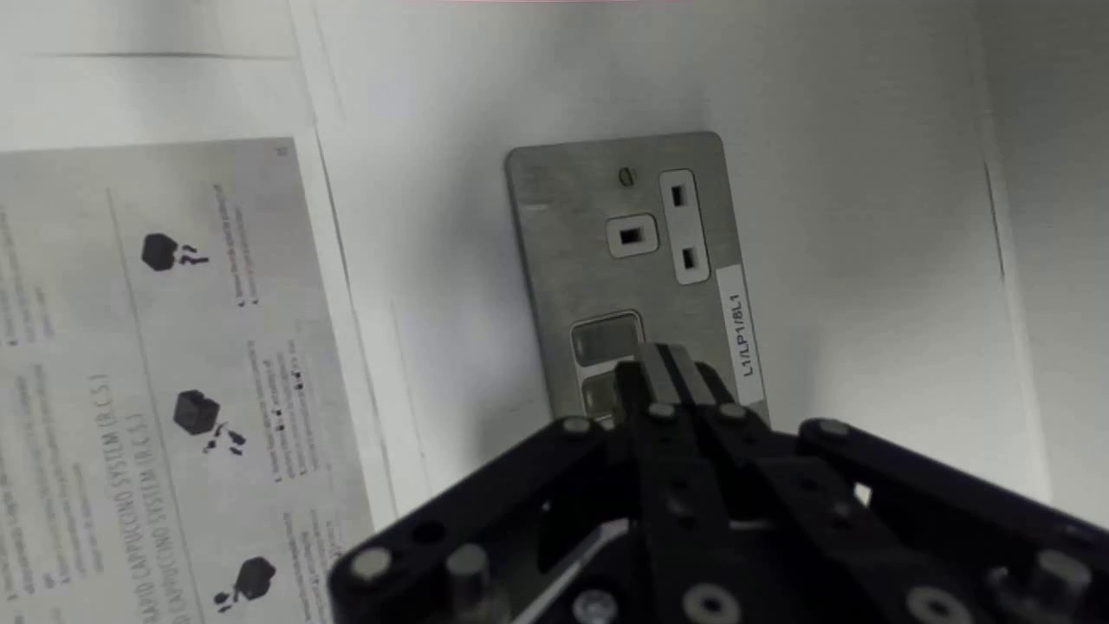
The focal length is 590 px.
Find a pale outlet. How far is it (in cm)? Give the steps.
Pixel: (676, 180)
Edge pixels: (674, 170), (694, 282)
Apparent size = √((694 - 674)² + (282 - 170)²) = 114 px
True size ≈ 4.0 cm
Distance from the camera = focal length × true size / apparent size = 590 × 4.0 / 114 = 20.7 cm
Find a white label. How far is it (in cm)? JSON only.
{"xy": [729, 276], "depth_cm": 21.7}
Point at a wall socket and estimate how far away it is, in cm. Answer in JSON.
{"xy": [621, 202], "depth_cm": 20.0}
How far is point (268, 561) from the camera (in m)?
0.15
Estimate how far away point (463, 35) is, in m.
0.18
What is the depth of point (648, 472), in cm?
9.8
